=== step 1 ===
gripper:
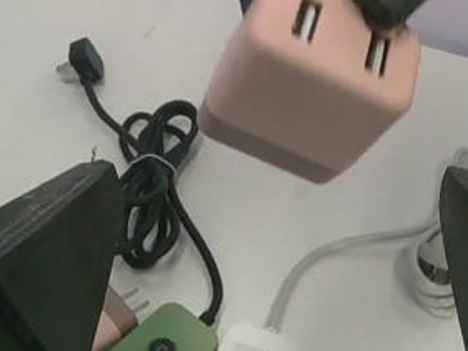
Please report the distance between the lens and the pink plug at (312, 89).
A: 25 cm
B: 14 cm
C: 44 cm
B
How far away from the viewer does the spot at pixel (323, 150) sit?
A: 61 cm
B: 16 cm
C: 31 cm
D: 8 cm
B
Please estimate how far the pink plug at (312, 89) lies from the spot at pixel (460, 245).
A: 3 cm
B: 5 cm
B
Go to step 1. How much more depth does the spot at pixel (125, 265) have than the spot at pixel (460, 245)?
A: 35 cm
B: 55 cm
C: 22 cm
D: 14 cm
A
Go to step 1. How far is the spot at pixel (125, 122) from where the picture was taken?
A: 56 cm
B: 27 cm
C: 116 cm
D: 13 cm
A
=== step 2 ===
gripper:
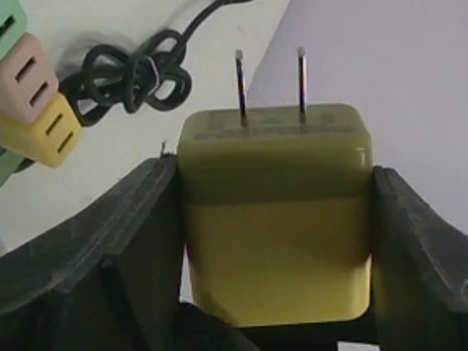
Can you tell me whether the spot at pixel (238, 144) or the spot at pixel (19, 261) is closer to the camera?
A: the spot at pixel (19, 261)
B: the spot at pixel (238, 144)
A
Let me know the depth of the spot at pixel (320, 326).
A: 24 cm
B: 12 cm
A
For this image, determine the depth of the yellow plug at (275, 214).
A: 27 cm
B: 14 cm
B
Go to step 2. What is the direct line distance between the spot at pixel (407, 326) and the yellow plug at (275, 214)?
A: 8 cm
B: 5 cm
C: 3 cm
B
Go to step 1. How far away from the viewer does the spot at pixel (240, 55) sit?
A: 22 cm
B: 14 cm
B
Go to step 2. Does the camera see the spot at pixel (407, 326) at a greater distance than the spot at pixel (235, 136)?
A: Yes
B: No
B
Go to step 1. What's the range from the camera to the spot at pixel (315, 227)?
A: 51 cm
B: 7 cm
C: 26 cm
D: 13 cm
A
